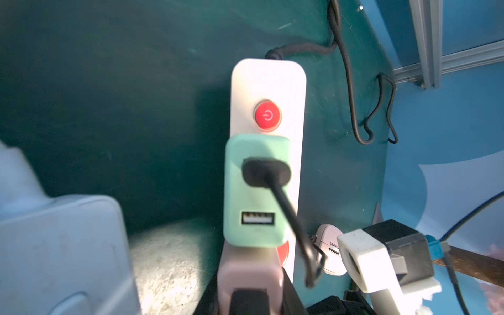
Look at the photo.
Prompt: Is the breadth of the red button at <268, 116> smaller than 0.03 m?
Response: Yes.

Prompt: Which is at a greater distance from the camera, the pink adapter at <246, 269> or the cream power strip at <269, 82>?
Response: cream power strip

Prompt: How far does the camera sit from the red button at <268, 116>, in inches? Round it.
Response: 4

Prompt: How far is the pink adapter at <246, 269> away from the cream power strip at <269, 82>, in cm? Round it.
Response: 9

